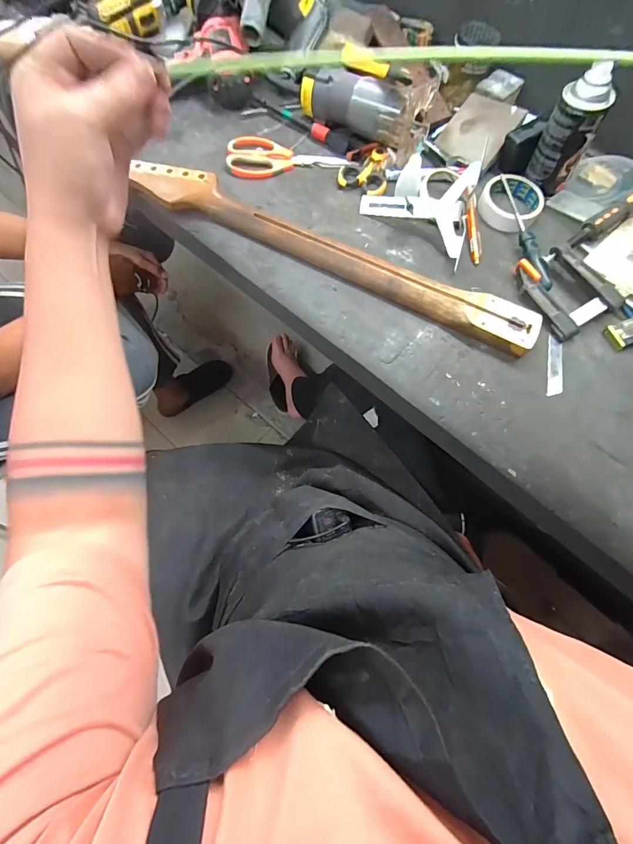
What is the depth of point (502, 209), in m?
0.551
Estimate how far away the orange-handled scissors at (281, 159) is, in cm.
58.9
